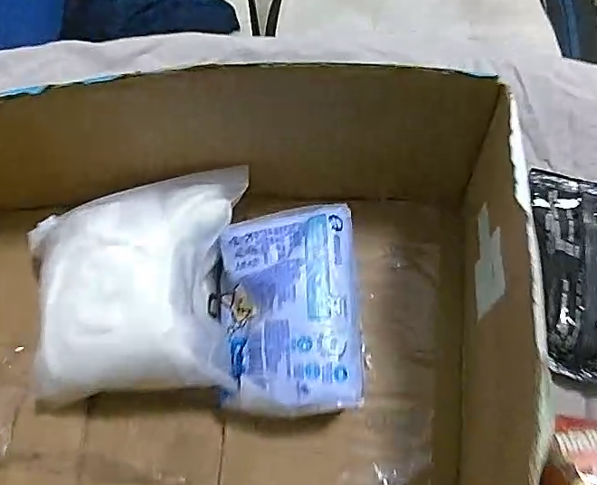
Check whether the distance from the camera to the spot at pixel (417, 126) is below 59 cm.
yes

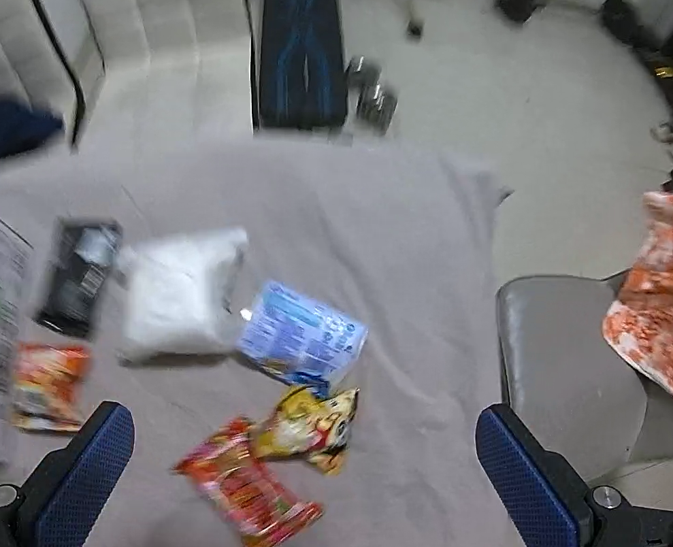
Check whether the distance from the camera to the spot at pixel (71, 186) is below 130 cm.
yes

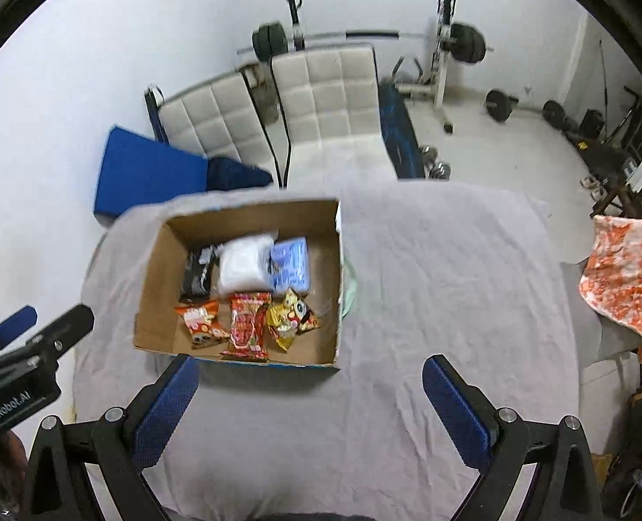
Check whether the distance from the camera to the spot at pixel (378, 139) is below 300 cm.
yes

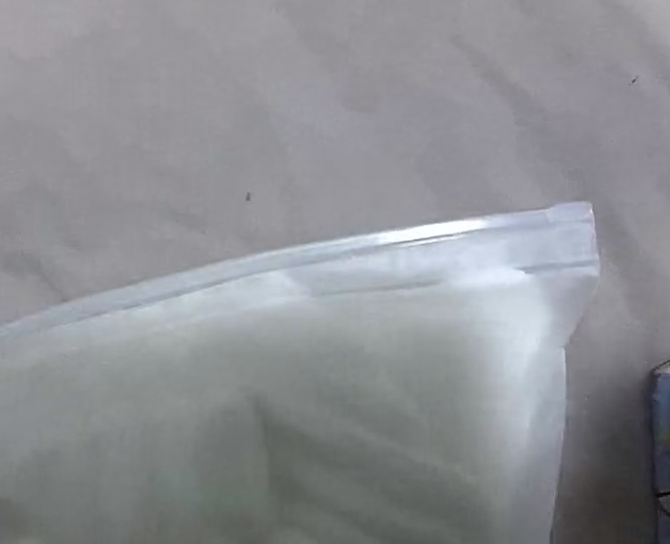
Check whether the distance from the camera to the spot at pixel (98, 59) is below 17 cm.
yes

